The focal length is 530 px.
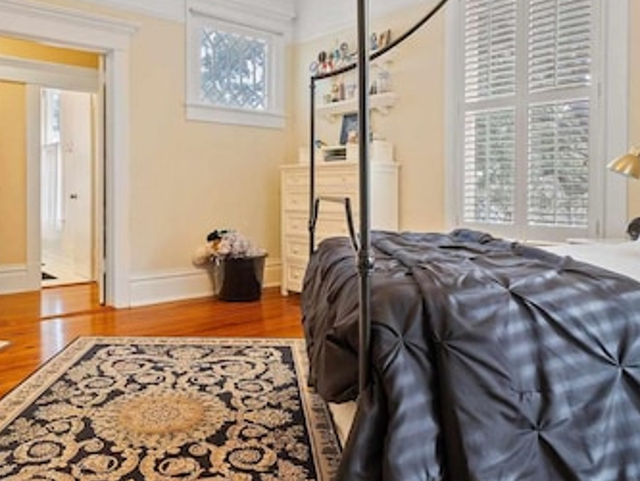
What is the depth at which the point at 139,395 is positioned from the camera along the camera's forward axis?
91.7 inches

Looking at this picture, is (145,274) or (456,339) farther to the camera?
(145,274)

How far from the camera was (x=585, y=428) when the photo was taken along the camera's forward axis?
1.18 metres

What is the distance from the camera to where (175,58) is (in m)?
4.31

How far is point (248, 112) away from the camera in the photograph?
16.0 feet

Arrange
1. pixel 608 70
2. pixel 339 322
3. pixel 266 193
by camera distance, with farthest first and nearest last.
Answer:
pixel 266 193
pixel 608 70
pixel 339 322

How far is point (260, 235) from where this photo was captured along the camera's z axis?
16.7ft

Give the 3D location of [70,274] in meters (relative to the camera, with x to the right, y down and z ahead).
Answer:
(-2.91, 0.39, 5.83)

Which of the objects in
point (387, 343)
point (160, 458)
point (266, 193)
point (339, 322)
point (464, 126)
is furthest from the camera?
point (266, 193)

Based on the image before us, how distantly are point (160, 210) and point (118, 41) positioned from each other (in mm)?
1412

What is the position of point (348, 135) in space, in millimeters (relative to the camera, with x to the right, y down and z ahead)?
(218, -931, 4739)

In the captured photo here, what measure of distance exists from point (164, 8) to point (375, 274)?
3713mm

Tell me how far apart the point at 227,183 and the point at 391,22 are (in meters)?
1.93

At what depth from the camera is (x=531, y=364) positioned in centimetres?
116

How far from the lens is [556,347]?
1183 millimetres

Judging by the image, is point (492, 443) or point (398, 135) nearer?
point (492, 443)

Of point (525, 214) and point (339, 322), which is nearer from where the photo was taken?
point (339, 322)

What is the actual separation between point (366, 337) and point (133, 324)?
289cm

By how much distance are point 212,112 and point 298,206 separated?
1139mm

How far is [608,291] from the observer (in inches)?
51.1

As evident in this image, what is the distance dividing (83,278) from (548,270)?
516 centimetres

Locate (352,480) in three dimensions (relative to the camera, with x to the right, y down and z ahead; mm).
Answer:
(47, 433, 1045)

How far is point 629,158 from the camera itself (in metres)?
2.84
